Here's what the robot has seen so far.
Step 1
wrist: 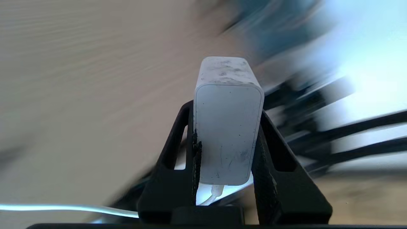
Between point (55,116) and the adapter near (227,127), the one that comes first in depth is the adapter near (227,127).
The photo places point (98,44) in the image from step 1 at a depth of 0.400m.
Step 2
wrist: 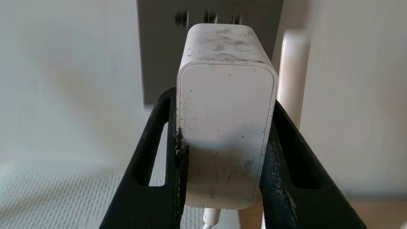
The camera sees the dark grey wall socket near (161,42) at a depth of 0.196m.
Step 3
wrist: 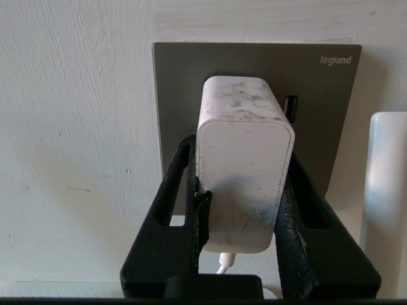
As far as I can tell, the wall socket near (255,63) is 0.121m from the camera.
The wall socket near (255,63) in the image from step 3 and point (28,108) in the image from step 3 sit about 0.113m from each other.
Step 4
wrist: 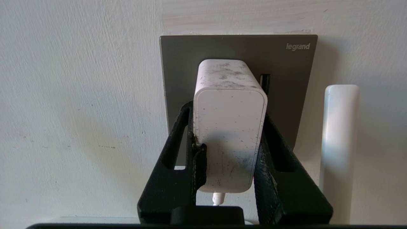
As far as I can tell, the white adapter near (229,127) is 0.094m from the camera.
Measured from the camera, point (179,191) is 0.070m away.
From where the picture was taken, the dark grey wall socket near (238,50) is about 0.121m away.
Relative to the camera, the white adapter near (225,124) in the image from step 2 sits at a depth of 0.094m.
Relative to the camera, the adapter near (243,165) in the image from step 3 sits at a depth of 0.092m.
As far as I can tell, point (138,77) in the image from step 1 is 0.457m from the camera.
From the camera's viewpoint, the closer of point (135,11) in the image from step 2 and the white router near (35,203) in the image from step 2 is point (135,11) in the image from step 2.
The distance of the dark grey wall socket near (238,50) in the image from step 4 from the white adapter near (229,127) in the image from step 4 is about 0.052m.
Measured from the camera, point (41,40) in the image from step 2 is 0.197m away.
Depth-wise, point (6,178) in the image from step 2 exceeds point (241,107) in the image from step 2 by 0.151m.
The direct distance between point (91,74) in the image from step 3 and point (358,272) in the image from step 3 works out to 0.130m.
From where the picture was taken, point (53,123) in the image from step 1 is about 0.316m away.
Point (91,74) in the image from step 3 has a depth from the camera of 0.132m.
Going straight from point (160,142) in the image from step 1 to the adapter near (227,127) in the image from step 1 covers 0.394m.
